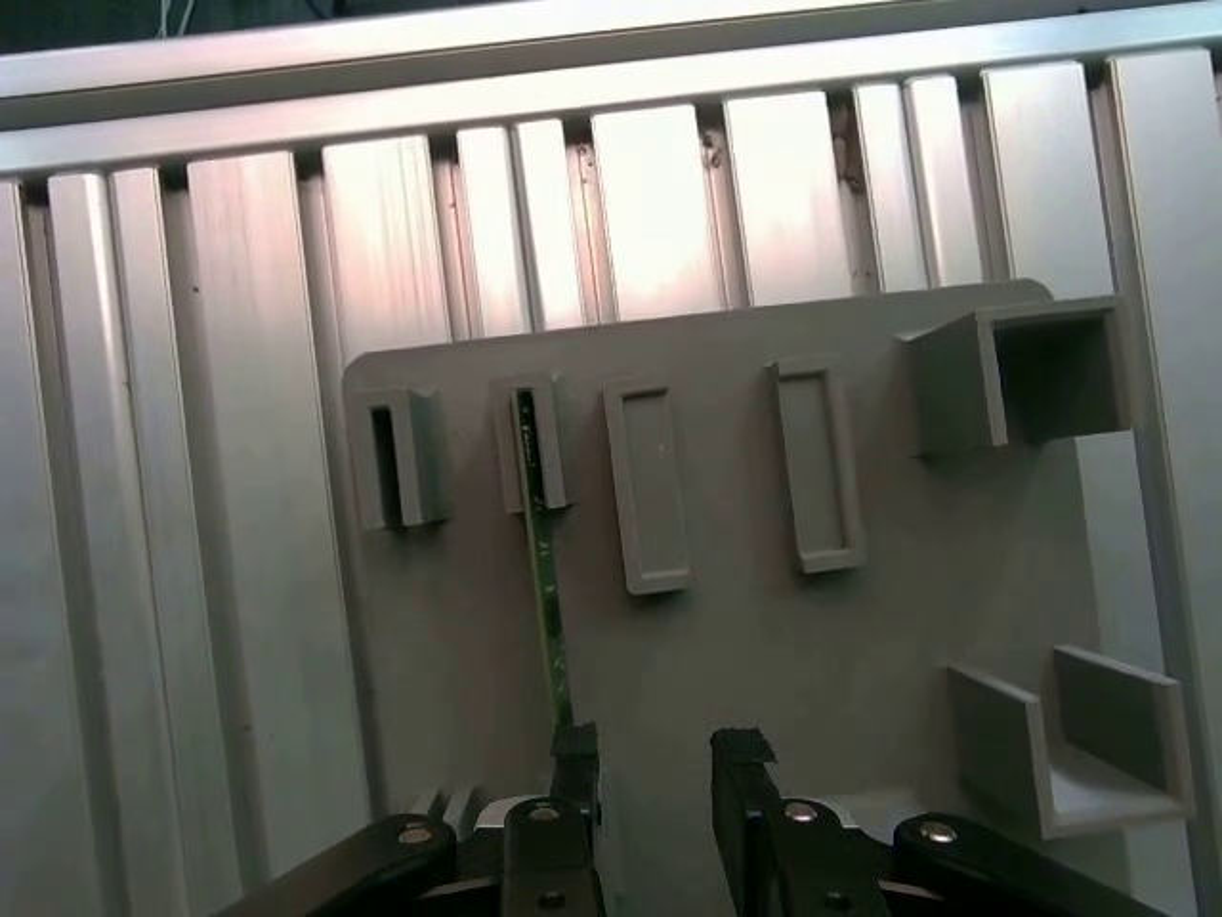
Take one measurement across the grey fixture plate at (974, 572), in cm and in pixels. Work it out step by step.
Physical span ≈ 20.9 cm
Edges: (365, 654), (1089, 568)
Span in the image = √((1089 − 365)² + (654 − 568)²) = 729 px
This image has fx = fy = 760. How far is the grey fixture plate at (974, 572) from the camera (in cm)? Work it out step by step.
Distance from the camera = focal length × physical span ÷ span in the image = 760 × 20.9 ÷ 729 = 21.8 cm
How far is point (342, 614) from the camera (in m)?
0.217
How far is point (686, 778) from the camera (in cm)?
21.2
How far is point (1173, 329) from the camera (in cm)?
22.6
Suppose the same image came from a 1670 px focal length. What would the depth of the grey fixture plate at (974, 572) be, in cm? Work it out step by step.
Distance from the camera = focal length × physical span ÷ span in the image = 1670 × 20.9 ÷ 729 = 47.9 cm
